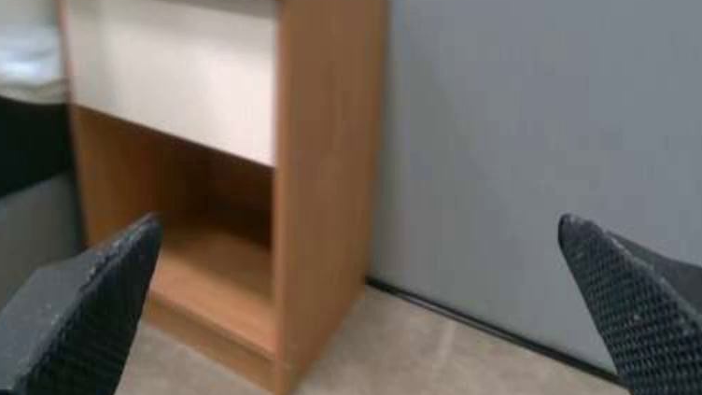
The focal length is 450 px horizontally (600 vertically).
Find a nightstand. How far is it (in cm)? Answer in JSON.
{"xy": [226, 144], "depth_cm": 56.9}
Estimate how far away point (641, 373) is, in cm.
9.2
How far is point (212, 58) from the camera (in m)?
0.542
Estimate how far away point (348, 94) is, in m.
0.664
